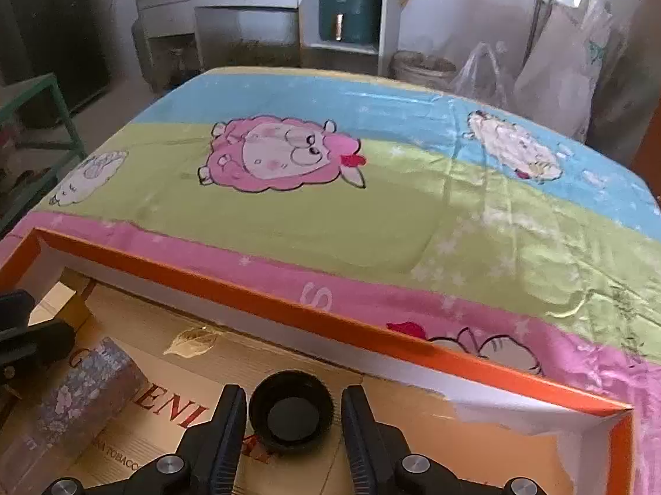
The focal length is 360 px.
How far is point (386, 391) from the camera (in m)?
0.136
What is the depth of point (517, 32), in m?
1.049
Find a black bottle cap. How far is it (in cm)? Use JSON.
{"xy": [291, 407], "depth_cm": 12.7}
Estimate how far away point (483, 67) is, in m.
0.747
